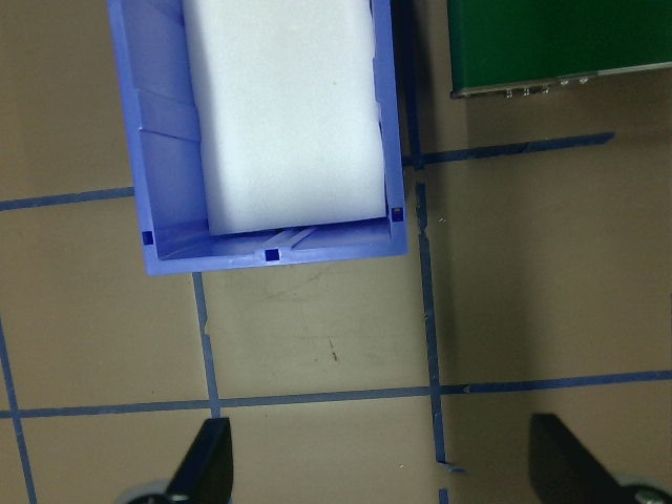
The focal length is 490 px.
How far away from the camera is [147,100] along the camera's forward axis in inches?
14.77

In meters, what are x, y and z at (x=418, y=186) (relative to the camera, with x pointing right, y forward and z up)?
(0.078, 0.482, 0.066)

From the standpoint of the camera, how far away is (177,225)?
41.3 centimetres

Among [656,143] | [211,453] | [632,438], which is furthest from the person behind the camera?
[632,438]

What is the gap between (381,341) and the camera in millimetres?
510

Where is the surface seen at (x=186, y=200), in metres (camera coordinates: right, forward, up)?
(-0.137, 0.432, 0.047)

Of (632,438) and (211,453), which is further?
(632,438)

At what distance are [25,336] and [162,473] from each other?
0.726 ft

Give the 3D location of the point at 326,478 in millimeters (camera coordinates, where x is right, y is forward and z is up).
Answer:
(-16, 540, -251)

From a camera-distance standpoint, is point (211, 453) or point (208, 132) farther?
point (208, 132)

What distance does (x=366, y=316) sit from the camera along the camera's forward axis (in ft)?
1.67

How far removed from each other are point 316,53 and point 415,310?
268 millimetres

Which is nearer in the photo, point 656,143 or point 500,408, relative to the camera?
point 656,143

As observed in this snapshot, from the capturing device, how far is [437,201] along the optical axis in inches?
18.98

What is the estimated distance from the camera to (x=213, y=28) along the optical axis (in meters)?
0.45

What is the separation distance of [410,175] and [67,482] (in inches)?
21.10

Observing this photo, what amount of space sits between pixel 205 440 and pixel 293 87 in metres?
0.38

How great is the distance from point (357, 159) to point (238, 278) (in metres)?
0.18

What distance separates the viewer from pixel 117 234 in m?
0.52

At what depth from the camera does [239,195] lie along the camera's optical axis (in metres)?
0.47

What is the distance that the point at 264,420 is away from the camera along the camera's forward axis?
21.16 inches

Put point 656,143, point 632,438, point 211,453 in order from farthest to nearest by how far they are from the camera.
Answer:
point 632,438 > point 656,143 > point 211,453

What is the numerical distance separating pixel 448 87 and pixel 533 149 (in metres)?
0.10
